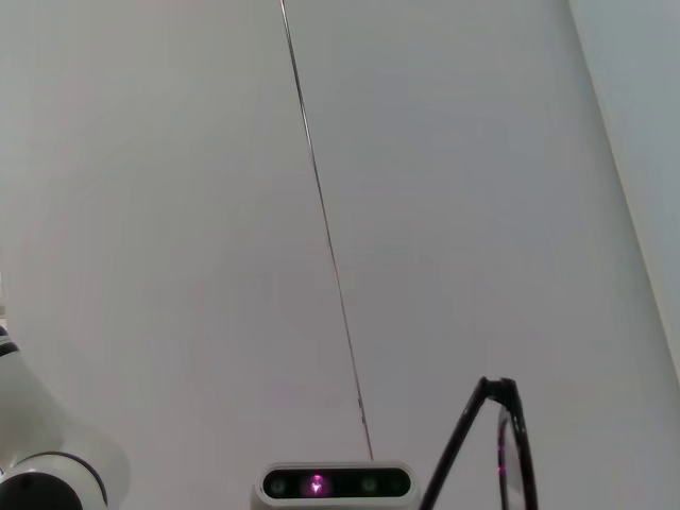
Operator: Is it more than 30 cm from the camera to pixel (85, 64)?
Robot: yes
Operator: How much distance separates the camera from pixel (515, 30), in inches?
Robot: 34.3 in
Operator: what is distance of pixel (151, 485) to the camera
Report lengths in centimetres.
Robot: 74.9 cm
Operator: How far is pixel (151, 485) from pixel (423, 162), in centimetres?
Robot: 51.3 cm
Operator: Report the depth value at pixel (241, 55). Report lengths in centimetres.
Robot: 84.2 cm
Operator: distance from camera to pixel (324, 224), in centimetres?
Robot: 81.7 cm
